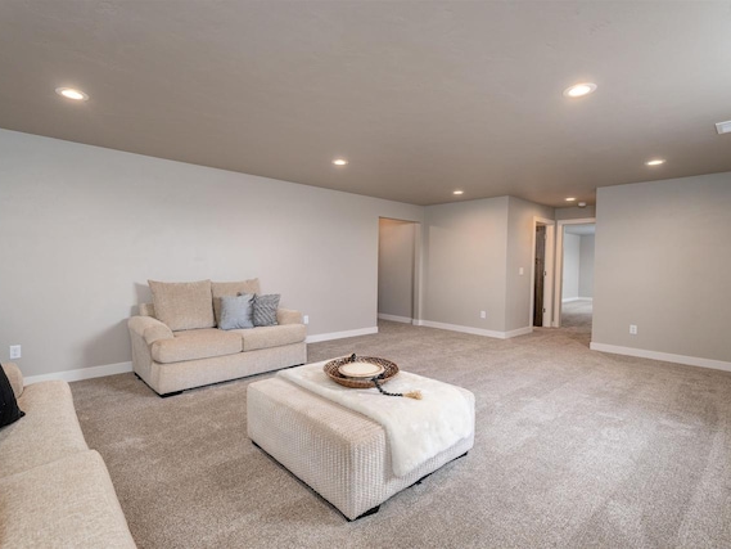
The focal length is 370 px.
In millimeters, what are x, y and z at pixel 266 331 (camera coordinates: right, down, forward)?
(-1047, 594, 3892)

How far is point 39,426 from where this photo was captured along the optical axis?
1602 millimetres

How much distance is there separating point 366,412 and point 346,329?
13.8 feet

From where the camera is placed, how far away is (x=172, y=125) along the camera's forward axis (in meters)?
3.05

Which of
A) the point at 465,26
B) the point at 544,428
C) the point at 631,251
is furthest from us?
the point at 631,251

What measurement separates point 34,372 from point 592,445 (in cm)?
473

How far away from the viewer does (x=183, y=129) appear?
10.3 feet

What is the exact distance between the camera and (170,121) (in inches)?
117

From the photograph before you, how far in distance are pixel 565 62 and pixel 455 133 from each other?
1.16 meters

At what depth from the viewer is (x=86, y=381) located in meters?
3.58

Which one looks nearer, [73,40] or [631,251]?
[73,40]

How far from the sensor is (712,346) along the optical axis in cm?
466

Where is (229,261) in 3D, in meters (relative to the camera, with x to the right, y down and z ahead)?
(-1.74, -0.16, 4.68)

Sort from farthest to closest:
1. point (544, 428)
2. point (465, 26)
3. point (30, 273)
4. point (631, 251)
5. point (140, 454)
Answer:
point (631, 251) > point (30, 273) > point (544, 428) > point (140, 454) > point (465, 26)

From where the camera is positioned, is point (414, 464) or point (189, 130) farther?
point (189, 130)

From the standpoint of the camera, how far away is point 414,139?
3.36m

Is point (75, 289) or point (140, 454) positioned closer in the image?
point (140, 454)

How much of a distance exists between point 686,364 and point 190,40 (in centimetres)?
611

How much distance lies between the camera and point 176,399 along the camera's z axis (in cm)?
317

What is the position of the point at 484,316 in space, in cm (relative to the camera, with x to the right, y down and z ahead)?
(201, 71, 639)

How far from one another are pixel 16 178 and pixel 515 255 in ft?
21.4

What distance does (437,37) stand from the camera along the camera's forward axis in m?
1.88

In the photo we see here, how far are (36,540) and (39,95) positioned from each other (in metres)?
2.86
